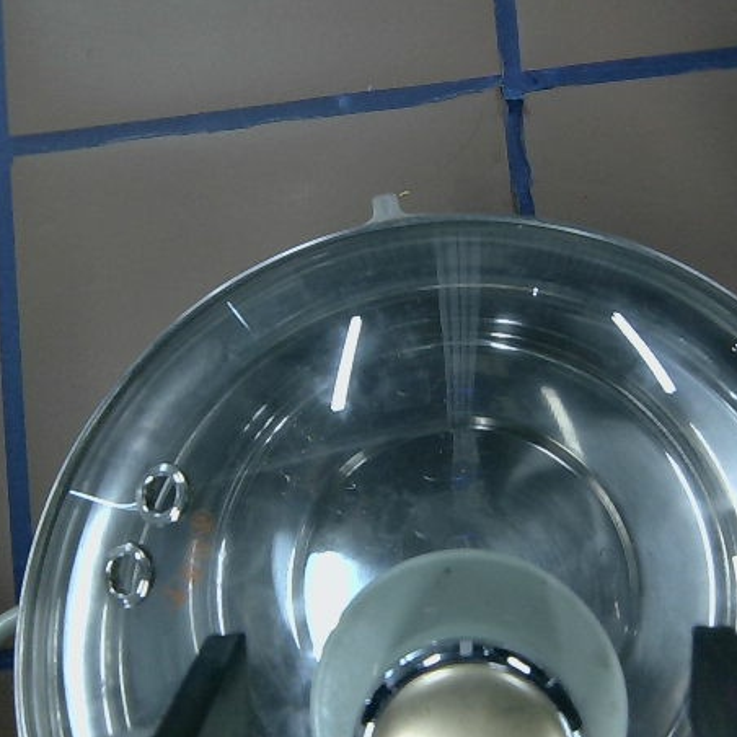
* **the lid at pixel (x=532, y=392) approach depth from the jaw tips:** 12 centimeters
* **TCP correction for the lid at pixel (x=532, y=392):** 3 centimeters to the right, 4 centimeters up
